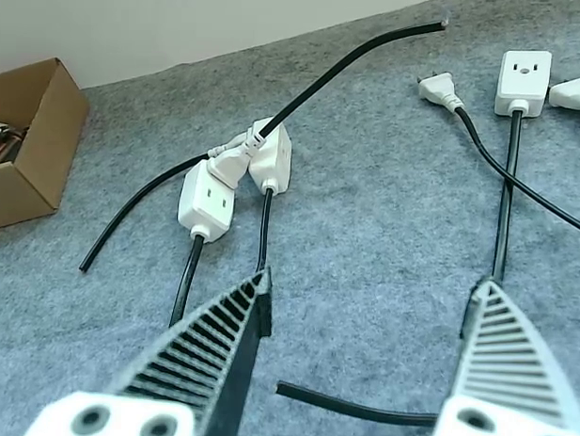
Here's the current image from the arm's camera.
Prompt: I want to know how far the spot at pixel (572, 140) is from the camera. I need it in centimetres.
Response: 25.9 centimetres from the camera.

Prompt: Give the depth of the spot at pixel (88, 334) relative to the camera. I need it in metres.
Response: Approximately 0.237 metres.

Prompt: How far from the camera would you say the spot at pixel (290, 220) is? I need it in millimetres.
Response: Roughly 262 millimetres from the viewpoint.

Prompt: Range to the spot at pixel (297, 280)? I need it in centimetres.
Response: Depth: 23.3 centimetres.

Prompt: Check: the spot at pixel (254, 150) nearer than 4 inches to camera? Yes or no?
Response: no

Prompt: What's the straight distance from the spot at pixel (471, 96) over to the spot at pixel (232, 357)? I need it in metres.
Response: My estimate is 0.278 metres.

